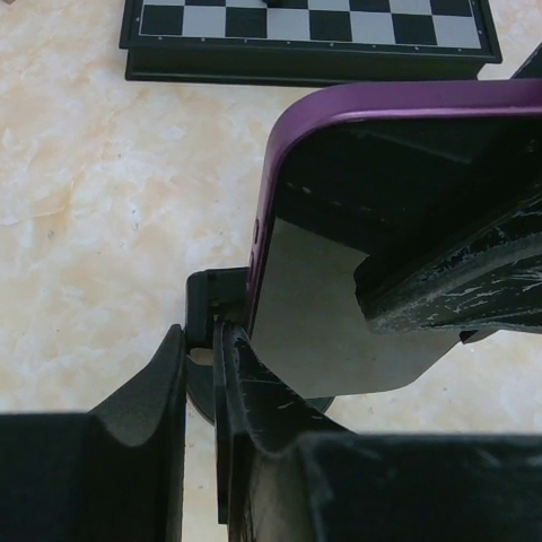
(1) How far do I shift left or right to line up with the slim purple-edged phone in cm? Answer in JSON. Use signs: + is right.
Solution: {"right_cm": 2.8}
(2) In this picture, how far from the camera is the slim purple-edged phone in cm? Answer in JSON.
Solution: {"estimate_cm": 7.9}
